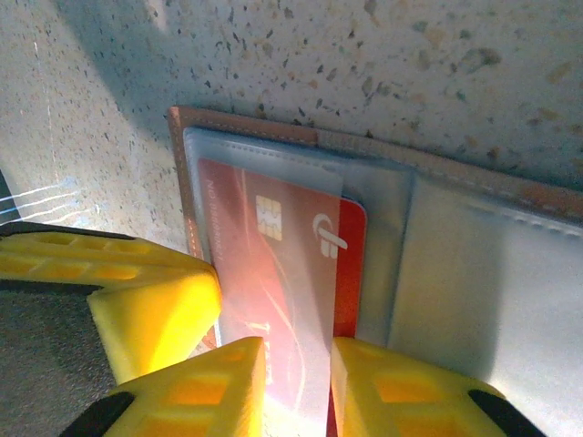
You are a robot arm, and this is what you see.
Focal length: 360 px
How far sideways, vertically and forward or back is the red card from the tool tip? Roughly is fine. 0 centimetres left, 3 centimetres up and 1 centimetre forward in the gripper frame.
